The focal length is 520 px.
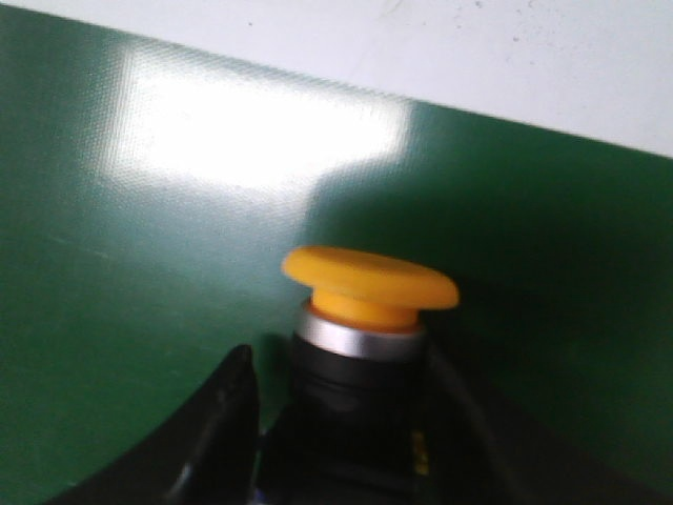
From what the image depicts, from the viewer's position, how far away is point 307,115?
0.436 ft

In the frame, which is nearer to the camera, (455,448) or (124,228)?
(455,448)

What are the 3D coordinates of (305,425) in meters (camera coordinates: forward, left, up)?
(0.101, 0.005, -0.036)

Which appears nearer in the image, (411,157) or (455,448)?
(455,448)

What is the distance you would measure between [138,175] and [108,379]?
0.055 m

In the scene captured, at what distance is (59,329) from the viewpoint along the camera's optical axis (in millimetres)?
140

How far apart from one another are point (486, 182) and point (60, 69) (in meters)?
0.115

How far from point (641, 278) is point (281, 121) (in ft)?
0.317

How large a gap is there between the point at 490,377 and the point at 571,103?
7.0 cm

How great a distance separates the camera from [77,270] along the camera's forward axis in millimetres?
139

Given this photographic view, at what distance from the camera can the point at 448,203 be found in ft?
0.427

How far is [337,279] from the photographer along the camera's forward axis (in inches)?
3.98

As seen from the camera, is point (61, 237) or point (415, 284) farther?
point (61, 237)

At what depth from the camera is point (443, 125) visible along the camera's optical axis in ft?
0.426

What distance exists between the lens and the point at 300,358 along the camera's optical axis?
0.105 m

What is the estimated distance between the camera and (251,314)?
0.135m

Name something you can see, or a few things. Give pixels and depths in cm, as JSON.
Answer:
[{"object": "button", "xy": [363, 348], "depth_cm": 9.9}]

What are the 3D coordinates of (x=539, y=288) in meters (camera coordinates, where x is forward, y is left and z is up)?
(0.128, -0.051, -0.012)
